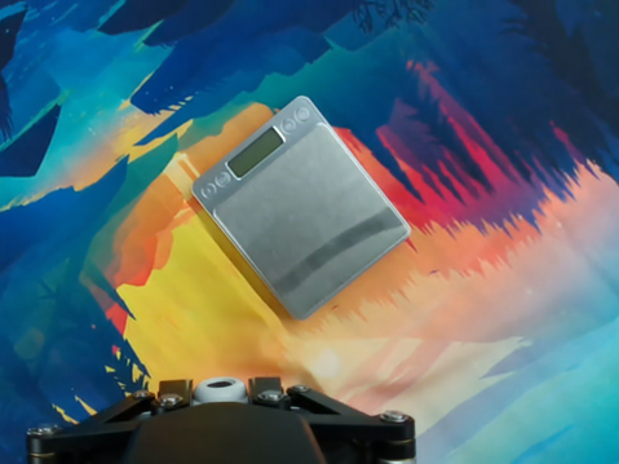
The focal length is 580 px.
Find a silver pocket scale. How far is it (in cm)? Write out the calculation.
Position in the image: (292, 199)
Edge pixels: (245, 140), (355, 277)
Apparent size = √((355 - 245)² + (277 - 140)²) = 176 px
Real size ≈ 12.8 cm
Depth = focal length · real size / apparent size = 580 · 12.8 / 176 = 42.2 cm
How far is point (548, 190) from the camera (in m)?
0.443
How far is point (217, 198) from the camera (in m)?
0.420
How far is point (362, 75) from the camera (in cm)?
43.1
